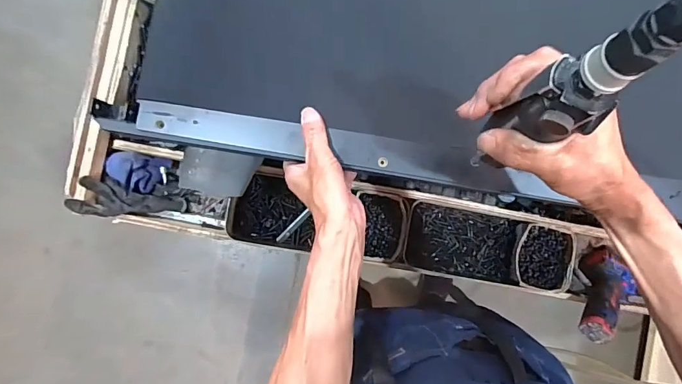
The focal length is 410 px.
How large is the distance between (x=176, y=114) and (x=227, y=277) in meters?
0.97

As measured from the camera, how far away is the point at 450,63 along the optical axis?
0.54 m

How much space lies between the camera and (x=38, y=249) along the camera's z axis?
128.9 centimetres

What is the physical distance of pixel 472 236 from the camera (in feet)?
2.53

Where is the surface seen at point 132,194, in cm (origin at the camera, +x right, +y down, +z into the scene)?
(-37.4, 0.3, 77.4)

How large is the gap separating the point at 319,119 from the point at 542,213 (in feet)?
1.59

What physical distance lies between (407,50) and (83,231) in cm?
126.5

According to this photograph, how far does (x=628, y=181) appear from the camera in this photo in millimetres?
284

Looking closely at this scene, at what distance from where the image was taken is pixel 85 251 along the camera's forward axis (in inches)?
55.19

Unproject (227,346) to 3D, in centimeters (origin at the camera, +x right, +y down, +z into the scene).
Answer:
(-36.7, 50.2, 138.8)

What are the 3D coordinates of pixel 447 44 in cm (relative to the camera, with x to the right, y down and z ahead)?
(14.2, -19.7, 53.3)

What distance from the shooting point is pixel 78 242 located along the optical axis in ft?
4.50

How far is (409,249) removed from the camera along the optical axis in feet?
2.56

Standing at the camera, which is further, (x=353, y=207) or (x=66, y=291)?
(x=66, y=291)

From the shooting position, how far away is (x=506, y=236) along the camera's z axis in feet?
2.51

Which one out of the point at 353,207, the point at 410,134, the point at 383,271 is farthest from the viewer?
the point at 383,271

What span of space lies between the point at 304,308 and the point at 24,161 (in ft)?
3.97

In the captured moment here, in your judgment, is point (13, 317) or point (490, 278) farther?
point (13, 317)

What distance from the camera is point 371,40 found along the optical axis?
1.738ft

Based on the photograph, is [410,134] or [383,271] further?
[383,271]

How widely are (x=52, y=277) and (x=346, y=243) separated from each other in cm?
130.8

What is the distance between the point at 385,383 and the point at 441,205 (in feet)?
1.25

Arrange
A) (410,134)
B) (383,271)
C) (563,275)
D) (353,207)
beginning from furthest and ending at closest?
1. (383,271)
2. (563,275)
3. (410,134)
4. (353,207)
